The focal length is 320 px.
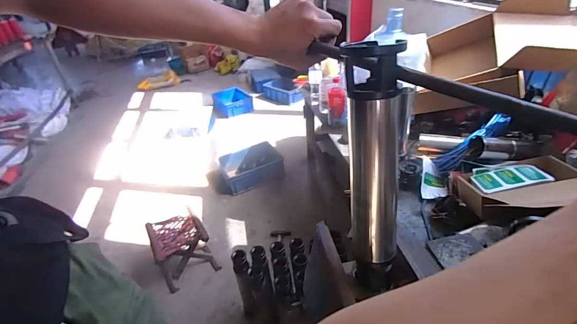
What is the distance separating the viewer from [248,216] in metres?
1.972

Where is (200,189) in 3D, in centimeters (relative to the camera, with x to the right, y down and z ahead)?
(-60.9, 19.3, 224.1)

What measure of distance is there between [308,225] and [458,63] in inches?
43.89

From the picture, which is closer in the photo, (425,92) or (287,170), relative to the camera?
(425,92)

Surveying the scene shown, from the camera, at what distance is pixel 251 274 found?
1157 millimetres

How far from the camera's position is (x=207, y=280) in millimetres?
1637

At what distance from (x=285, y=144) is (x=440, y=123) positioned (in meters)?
1.561

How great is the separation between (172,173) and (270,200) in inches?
36.32

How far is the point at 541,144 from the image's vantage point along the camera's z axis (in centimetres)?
102.7

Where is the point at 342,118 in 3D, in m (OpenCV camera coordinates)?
(0.256, -0.208, 1.521)

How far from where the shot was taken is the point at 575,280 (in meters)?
0.180

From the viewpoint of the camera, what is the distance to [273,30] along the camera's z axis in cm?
42.9

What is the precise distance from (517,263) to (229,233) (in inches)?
70.17

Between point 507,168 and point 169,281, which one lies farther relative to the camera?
point 169,281

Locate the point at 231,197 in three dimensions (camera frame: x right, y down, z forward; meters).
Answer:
(-0.377, 0.237, 2.127)

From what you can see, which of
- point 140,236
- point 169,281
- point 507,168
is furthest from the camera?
point 140,236

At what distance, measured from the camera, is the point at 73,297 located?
0.523m

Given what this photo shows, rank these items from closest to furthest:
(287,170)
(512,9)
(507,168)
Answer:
1. (507,168)
2. (512,9)
3. (287,170)

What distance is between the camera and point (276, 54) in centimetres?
44.8

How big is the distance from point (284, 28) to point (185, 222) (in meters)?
1.364

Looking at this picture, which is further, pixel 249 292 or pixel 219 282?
pixel 219 282

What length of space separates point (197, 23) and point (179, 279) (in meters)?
1.513

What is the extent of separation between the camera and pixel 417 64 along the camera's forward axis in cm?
124.0
